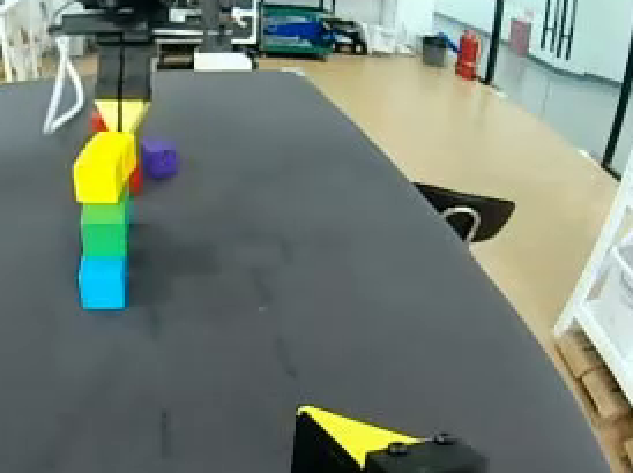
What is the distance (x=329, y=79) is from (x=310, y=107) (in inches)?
121.04

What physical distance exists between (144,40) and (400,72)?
4.081 meters

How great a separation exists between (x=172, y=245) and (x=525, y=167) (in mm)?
2849

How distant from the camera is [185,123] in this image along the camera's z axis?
2.019ft

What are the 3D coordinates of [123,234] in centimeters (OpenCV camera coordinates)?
(-13.0, -0.2, 31.2)

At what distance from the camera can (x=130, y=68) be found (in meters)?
0.366

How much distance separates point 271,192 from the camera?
0.494 meters

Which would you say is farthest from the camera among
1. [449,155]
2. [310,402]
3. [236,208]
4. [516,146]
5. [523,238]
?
[516,146]

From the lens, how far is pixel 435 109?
340.2 cm

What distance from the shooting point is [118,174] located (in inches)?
12.59

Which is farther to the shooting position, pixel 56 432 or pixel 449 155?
pixel 449 155

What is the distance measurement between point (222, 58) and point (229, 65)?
80 mm

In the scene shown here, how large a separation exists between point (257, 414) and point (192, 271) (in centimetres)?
13.9

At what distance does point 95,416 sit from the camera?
0.800ft

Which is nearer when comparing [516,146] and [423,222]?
[423,222]

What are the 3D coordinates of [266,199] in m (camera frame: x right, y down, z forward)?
(-0.049, -0.036, 0.479)

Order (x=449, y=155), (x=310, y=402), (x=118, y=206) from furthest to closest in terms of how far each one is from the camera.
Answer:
1. (x=449, y=155)
2. (x=118, y=206)
3. (x=310, y=402)

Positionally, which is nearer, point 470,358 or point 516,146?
point 470,358

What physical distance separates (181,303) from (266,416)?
0.111m

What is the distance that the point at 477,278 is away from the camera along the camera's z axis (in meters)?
0.433

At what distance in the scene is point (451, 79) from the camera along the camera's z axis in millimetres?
4308

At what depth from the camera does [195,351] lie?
30.3cm

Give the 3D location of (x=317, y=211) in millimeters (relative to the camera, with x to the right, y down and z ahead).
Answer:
(1, -24, 478)
